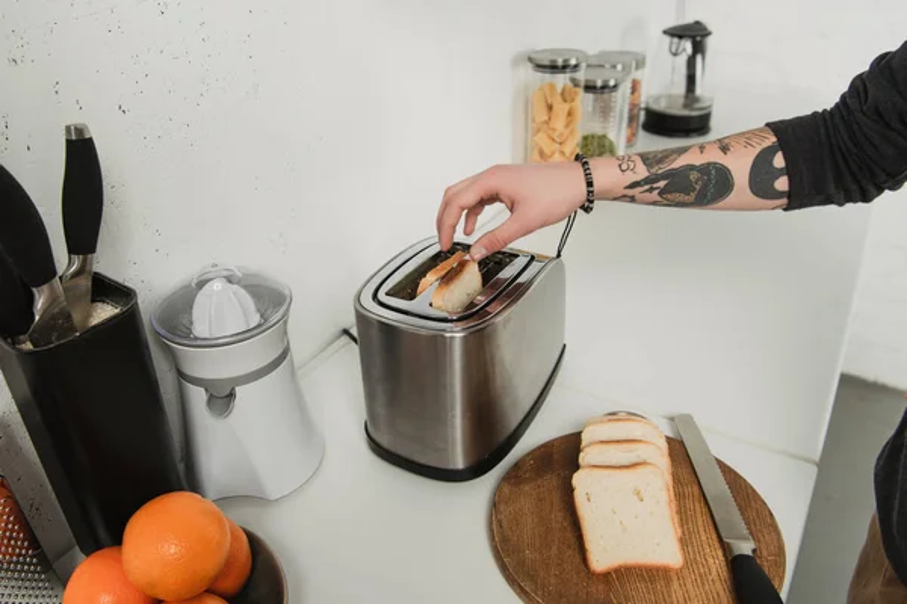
Measured from the camera, the closer of the glass jar with snacks seen at 554,104 and the stainless steel toaster is the stainless steel toaster.
The estimate for the length of the glass jar with snacks seen at 554,104 is 16.5 cm.
The glass jar with snacks seen at 554,104 measures 7.6 cm across.
